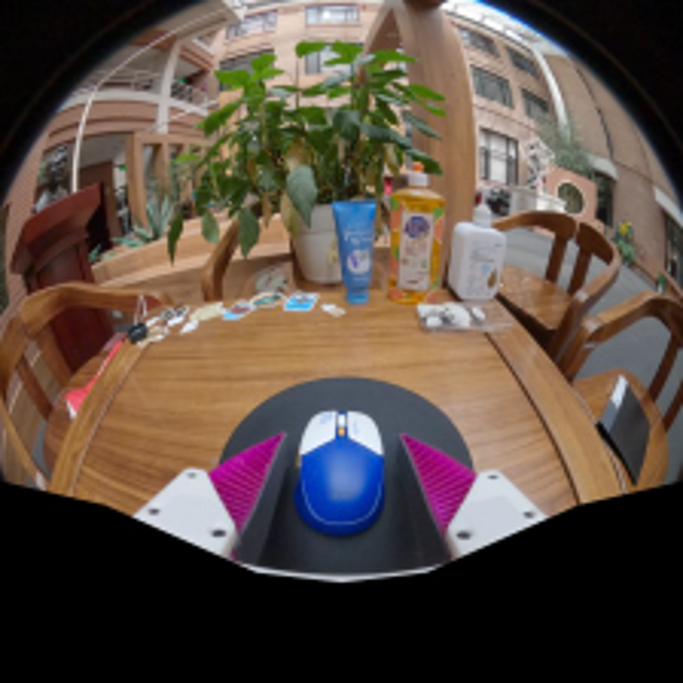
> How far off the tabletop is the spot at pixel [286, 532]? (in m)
0.000
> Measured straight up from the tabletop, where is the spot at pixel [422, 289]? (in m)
0.027
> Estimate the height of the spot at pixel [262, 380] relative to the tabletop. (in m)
0.000
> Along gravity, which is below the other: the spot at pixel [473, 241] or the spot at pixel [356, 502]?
spot at pixel [356, 502]
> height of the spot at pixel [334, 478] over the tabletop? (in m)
0.033
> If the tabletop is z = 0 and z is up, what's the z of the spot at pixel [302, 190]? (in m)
0.161
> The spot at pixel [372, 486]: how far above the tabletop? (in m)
0.026
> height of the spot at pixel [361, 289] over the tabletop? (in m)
0.022
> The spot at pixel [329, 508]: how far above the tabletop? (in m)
0.028
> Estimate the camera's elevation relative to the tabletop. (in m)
0.197
